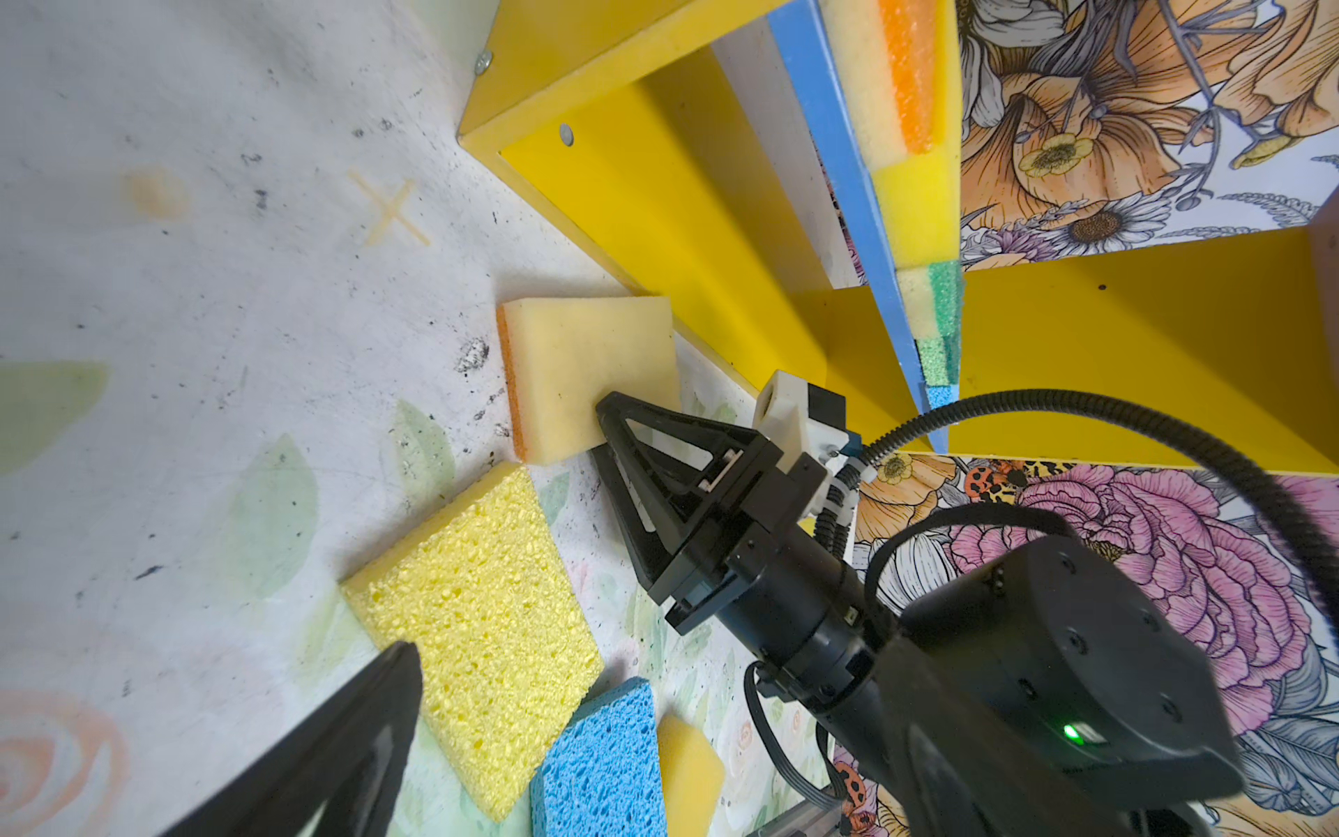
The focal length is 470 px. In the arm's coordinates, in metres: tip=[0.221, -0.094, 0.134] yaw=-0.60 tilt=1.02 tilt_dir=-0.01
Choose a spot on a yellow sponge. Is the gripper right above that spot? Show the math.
Yellow sponge: at (690, 762)
Spot straight below the gripper: (382, 569)
Gap right in the picture ≈ 0.193 m
Gap up in the picture ≈ -0.163 m
Picture right, in the arm's axes = (cos(yaw), sin(yaw)) = (cos(-0.60), sin(-0.60)) = (0.825, -0.565)
Picture up, in the arm's axes = (-sin(yaw), cos(yaw)) = (0.565, 0.825)
Move = gap right × picture right + gap up × picture up = 0.193 × (0.825, -0.565) + (-0.163) × (0.565, 0.825) = (0.067, -0.244) m
New position = tip + move = (0.221, -0.094) + (0.067, -0.244) = (0.288, -0.338) m
Length of the move = √(0.067² + (-0.244)²) = 0.253 m
Lined up (within 0.02 m)? 0.253 ≥ 0.02, so no
